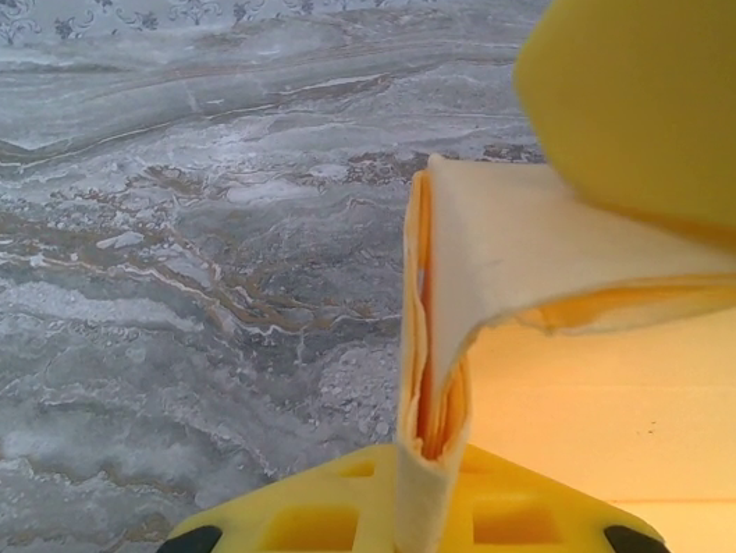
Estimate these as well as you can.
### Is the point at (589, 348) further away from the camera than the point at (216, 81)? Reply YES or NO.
NO

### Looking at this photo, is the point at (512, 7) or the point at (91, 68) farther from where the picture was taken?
the point at (512, 7)

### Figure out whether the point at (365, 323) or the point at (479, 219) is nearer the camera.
the point at (479, 219)

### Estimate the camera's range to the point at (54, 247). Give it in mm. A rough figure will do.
approximately 212 millimeters

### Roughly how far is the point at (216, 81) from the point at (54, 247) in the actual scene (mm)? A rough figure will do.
approximately 147 millimeters

